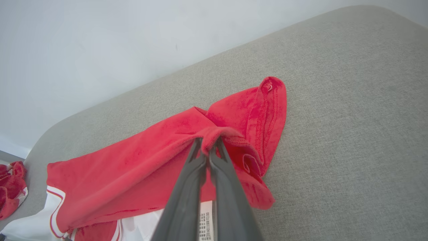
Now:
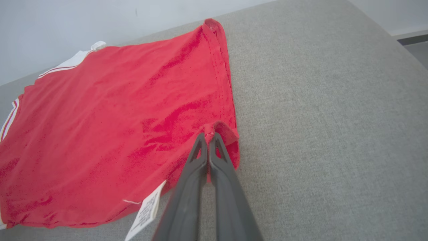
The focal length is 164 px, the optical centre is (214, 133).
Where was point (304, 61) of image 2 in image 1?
[354, 75]
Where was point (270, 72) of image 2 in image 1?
[320, 89]
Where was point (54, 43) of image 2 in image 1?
[107, 79]
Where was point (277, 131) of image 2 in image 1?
[339, 148]
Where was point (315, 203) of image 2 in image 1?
[392, 220]
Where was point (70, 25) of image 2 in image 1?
[121, 64]
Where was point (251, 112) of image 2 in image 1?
[308, 130]
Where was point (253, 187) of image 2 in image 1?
[323, 206]
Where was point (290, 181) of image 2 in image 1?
[362, 199]
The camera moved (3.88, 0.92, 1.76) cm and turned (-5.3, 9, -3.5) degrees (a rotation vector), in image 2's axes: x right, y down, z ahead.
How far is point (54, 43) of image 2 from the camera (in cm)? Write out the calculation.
Same point in image 1: (107, 79)
Lens distortion: too large to triangulate
Depth ≈ 49.1 cm
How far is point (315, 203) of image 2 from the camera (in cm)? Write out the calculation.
Same point in image 1: (392, 220)
Lens distortion: too large to triangulate
Depth ≈ 15.1 cm
